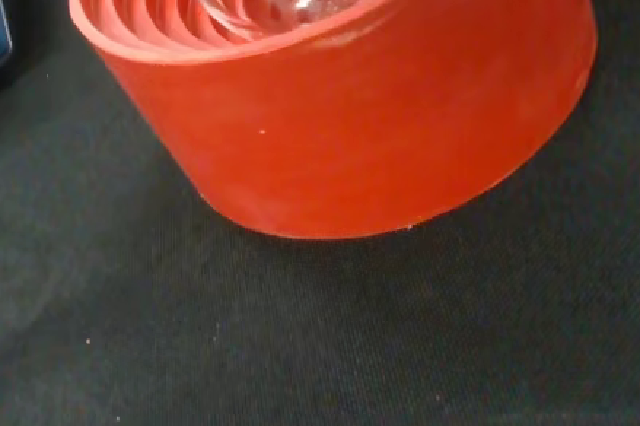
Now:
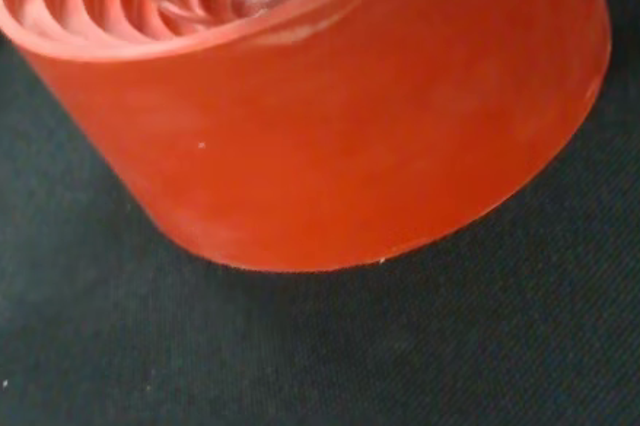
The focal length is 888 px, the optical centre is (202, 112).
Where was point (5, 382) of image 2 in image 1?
[87, 341]
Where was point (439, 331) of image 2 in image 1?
[461, 281]
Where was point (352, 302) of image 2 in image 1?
[386, 262]
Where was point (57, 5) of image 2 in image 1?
[126, 16]
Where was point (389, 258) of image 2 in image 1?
[416, 225]
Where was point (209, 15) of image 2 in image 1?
[254, 23]
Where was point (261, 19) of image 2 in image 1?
[317, 26]
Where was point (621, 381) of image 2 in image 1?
[611, 313]
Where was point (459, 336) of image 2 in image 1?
[478, 284]
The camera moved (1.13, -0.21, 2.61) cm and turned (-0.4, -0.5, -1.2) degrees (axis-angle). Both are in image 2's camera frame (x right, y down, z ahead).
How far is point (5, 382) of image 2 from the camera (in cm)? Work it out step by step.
Match in image 1: (87, 341)
Lens distortion: small
With the camera's turn undone = (87, 341) rotated by (0.4, 0.5, 1.2) degrees = (90, 332)
Shift in x = 90 − 5 = 85 px
Pixels from centre = 90 − 202 = -112 px
Depth = (focal length × move right − pixels from centre × move ahead) ÷ shift = (888 × 1.13 − (-112) × 2.61) ÷ 85 = (1003.44 − (-292.32)) ÷ 85 = 1295.76 ÷ 85 = 15.2 cm
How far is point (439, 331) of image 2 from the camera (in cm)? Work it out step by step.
Match in image 1: (461, 281)
Lens distortion: small
With the camera's turn undone = (461, 281) rotated by (0.4, 0.5, 1.2) degrees = (466, 280)
Shift in y = 280 − 331 = -51 px
Pixels from centre = 280 − 112 = 168 px
Depth = (focal length × move down − pixels from centre × move ahead) ÷ shift = (888 × (-0.21) − 168 × 2.61) ÷ (-51) = (-186.48 − 438.48) ÷ (-51) = -624.96 ÷ (-51) = 12.3 cm
